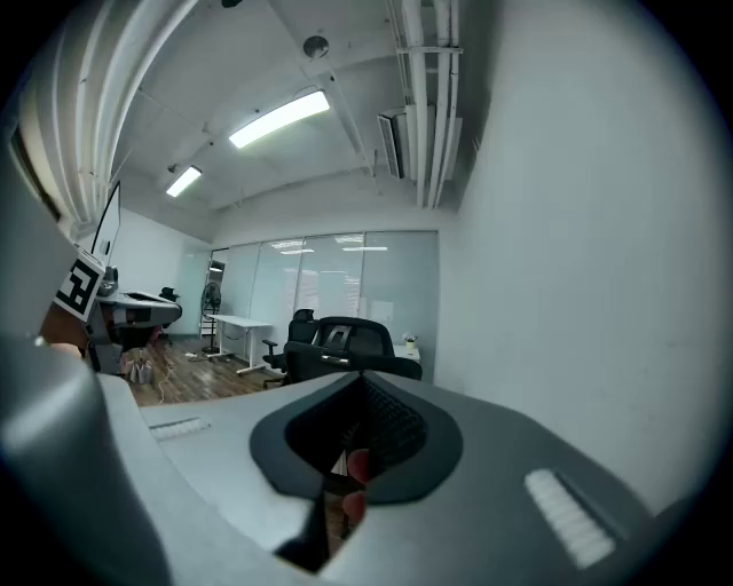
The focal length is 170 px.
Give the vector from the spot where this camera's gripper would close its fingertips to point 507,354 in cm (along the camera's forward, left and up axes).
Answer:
(79.8, -93.6, -36.9)

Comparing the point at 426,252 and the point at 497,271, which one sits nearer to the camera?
the point at 497,271

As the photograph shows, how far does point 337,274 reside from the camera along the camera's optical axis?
2.68 meters

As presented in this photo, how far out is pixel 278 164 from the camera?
94.82 inches

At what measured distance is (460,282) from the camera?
6.954 feet

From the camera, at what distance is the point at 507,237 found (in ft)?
3.22

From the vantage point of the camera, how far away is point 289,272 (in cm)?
290.1

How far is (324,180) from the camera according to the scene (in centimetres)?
304.2

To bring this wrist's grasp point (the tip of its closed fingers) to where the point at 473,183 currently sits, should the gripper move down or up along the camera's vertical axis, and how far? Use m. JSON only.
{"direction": "up", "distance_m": 1.208}

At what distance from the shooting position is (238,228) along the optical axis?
3.51 m

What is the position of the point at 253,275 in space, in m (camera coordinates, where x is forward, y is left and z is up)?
(3.125, 2.225, 0.286)

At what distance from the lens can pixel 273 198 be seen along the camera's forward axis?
334.1 centimetres

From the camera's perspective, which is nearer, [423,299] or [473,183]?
[473,183]

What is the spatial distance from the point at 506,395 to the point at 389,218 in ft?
8.40

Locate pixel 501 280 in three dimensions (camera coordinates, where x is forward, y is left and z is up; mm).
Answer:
(1090, -1002, 63)

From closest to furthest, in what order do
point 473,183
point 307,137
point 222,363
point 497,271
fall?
point 497,271
point 473,183
point 307,137
point 222,363

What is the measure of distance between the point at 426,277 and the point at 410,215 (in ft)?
3.26

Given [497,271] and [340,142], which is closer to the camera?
[497,271]

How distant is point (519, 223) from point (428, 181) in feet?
5.55

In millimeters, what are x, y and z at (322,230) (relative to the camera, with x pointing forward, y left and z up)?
(2851, 732, 1013)

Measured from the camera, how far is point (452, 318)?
2128mm

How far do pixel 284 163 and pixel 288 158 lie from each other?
0.13 metres

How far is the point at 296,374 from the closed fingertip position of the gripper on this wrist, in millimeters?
698

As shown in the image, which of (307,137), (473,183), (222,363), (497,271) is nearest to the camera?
(497,271)

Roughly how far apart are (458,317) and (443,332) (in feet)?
0.92

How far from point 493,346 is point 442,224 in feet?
6.12

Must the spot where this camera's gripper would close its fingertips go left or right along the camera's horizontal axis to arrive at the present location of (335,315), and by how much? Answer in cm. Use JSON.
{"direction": "left", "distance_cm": 44.9}
